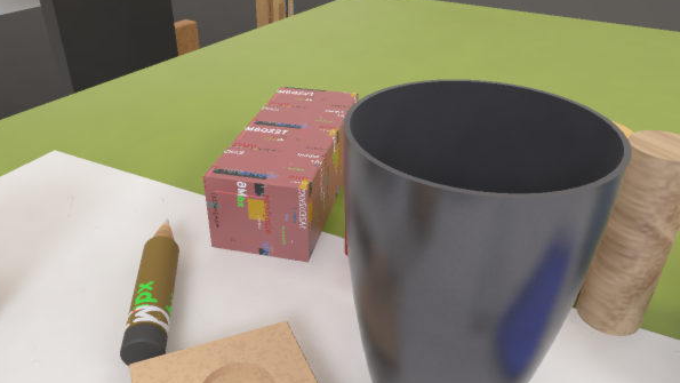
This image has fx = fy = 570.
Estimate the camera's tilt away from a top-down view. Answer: approx. 59°
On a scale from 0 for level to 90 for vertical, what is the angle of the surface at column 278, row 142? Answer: approx. 0°
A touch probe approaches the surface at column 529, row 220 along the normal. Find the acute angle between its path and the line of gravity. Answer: approx. 89°
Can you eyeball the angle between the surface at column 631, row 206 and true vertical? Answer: approx. 0°
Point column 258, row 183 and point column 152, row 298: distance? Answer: approx. 8 cm
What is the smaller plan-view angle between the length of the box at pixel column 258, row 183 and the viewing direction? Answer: approx. 12°
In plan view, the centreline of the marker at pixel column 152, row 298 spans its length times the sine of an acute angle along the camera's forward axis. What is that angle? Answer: approx. 81°
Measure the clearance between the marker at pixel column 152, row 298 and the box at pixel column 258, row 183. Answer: approx. 2 cm
